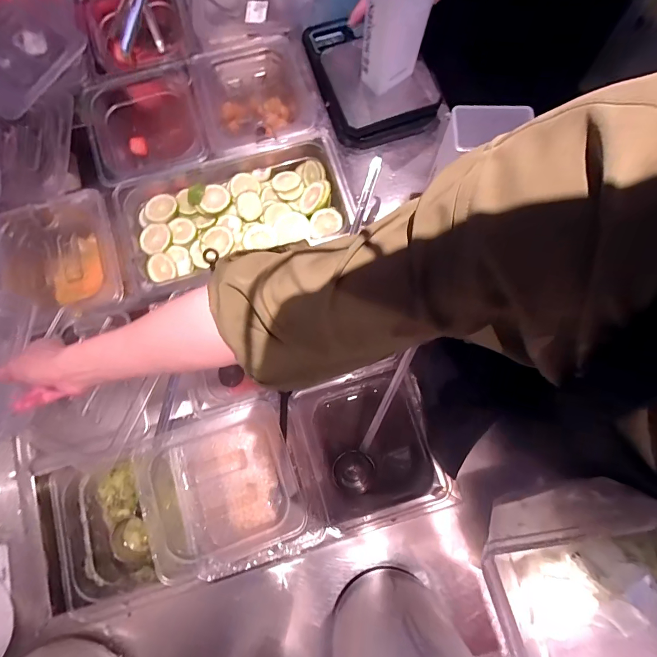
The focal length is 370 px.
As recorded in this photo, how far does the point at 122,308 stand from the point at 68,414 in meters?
0.147

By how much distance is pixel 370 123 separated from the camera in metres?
0.517

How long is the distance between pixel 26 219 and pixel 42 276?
0.079 m

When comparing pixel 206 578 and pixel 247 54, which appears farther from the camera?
pixel 247 54

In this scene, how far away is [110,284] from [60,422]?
0.608 feet

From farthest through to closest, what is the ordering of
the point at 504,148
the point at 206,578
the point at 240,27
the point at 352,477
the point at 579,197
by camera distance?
the point at 240,27, the point at 352,477, the point at 206,578, the point at 504,148, the point at 579,197

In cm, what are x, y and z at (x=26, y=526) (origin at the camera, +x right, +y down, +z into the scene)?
(-36.2, 23.7, 44.8)

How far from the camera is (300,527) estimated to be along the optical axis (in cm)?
43.6

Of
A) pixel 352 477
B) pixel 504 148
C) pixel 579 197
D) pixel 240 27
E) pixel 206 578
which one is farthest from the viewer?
pixel 240 27

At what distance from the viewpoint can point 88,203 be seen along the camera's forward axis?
514 millimetres

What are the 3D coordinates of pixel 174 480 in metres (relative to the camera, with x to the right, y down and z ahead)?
(-0.184, 0.182, 0.446)

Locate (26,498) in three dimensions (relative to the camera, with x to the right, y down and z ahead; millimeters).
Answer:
(-362, 204, 449)

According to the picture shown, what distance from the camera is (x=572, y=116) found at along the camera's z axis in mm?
150

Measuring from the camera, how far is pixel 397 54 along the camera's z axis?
482 mm

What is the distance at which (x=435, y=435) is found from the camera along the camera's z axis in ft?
1.481

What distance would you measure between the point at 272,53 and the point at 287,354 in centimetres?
52.4

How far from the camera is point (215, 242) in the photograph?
0.515 metres

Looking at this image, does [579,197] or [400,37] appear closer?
[579,197]

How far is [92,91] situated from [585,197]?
67.4 cm

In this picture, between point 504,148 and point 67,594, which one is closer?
point 504,148

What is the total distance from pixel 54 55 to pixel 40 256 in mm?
291

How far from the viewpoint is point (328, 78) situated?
52.4 cm

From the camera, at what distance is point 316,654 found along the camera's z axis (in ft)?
1.430
